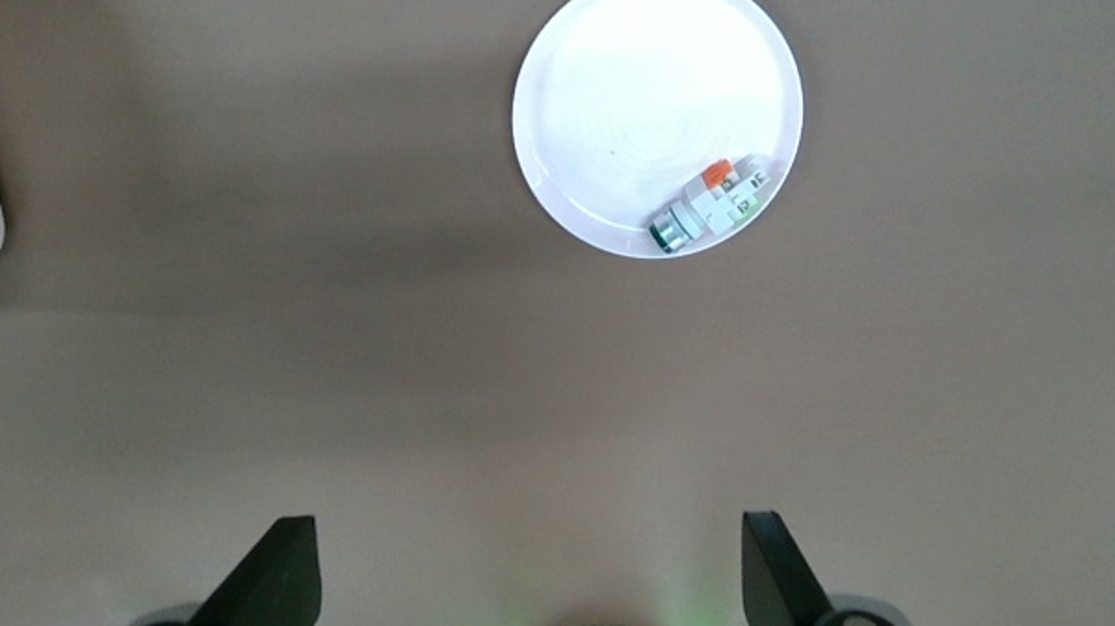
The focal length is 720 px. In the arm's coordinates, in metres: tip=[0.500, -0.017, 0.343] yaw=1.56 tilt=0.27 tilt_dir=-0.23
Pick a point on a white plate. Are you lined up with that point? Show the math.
White plate: pixel (662, 75)
Where the gripper would land: (586, 164)
Error right in the image ≈ 0.049 m
Error up in the image ≈ 0.059 m
Image right, in the arm's axes = (cos(yaw), sin(yaw)) = (cos(1.56), sin(1.56)) = (0.011, 1.000)
Image up, in the arm's axes = (-sin(yaw), cos(yaw)) = (-1.000, 0.011)
Move = error right * image right + error up * image up = 0.049 * (0.011, 1.000) + 0.059 * (-1.000, 0.011) = (-0.058, 0.050) m
Target = tip + move = (0.500, -0.017) + (-0.058, 0.050) = (0.442, 0.033) m
Distance to move = sqrt((-0.058)^2 + 0.050^2) = 0.077 m
Lined up (within 0.02 m)? 0.077 >= 0.02, so no
